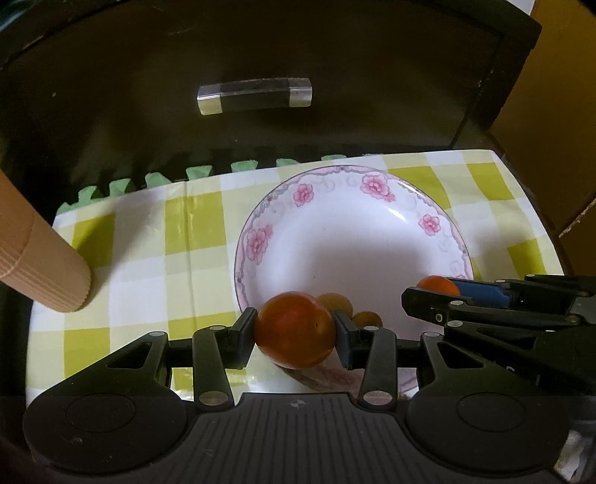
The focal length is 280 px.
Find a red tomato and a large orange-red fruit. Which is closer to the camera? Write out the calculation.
Red tomato: pixel (433, 283), depth ≈ 16.1 cm
Large orange-red fruit: pixel (294, 330), depth ≈ 12.2 cm
Depths: 12.2 < 16.1
Closer to the camera: large orange-red fruit
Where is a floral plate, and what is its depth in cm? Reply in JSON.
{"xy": [352, 231], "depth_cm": 22.9}
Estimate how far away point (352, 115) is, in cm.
23.6
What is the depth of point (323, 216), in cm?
23.2
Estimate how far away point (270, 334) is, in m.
0.124
